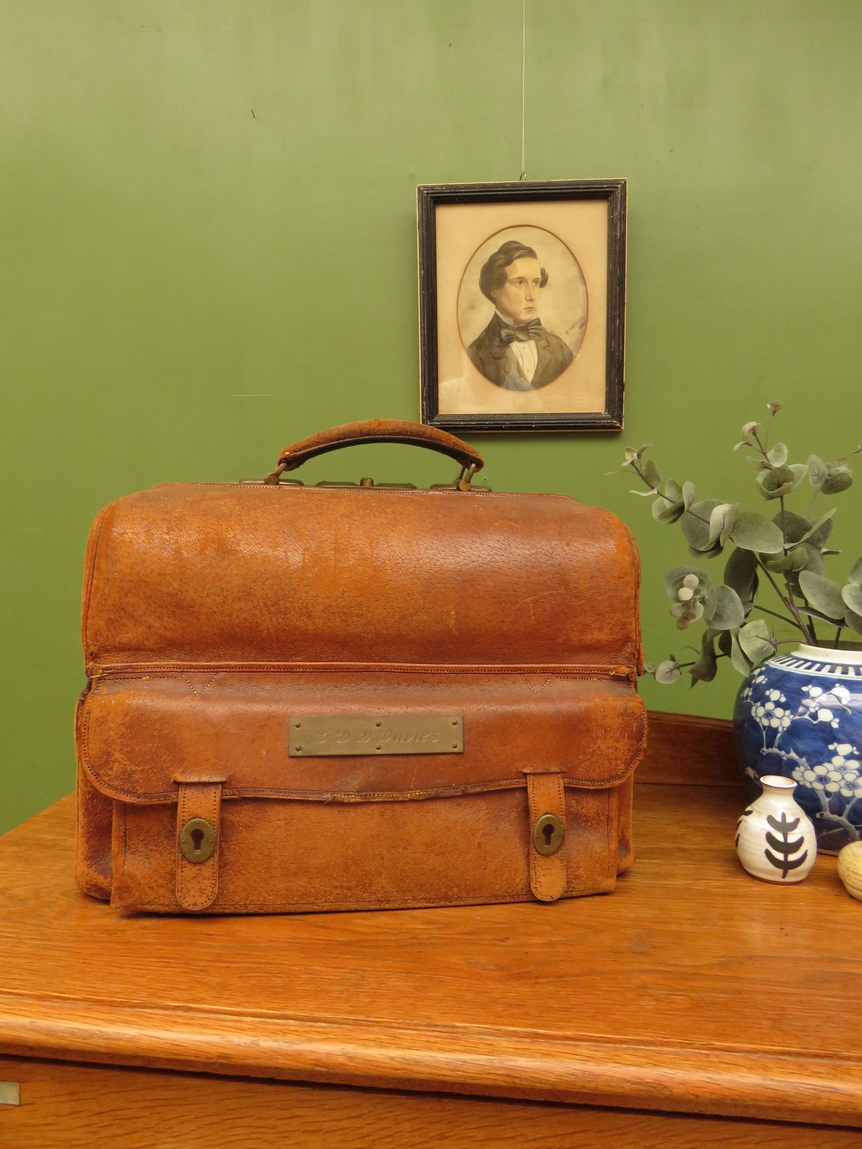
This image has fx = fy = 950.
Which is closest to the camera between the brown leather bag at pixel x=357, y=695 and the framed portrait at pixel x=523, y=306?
The brown leather bag.
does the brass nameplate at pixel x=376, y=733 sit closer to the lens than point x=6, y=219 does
Yes.
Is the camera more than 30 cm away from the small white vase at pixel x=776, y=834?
Yes.
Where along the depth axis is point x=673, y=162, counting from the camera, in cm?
105.4 cm.
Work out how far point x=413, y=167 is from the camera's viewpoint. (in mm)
1069 mm.
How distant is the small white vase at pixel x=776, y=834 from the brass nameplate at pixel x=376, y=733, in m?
0.301 m.
